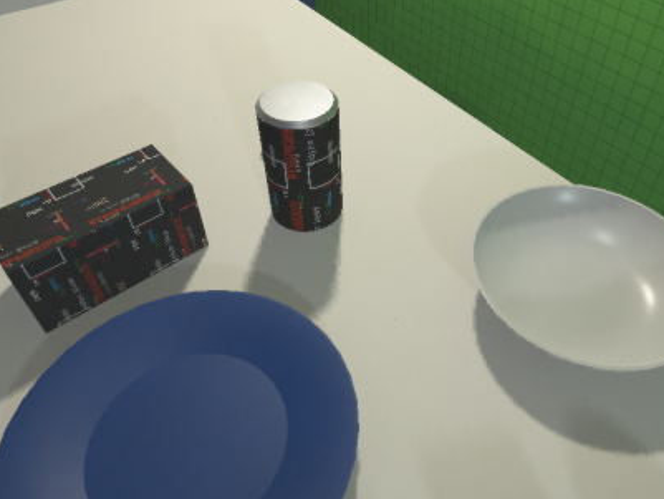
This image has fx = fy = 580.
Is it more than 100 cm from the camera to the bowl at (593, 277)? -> Nope.
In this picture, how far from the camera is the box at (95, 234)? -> Approximately 44.5 cm.
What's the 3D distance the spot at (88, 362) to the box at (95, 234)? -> Approximately 9.0 cm.
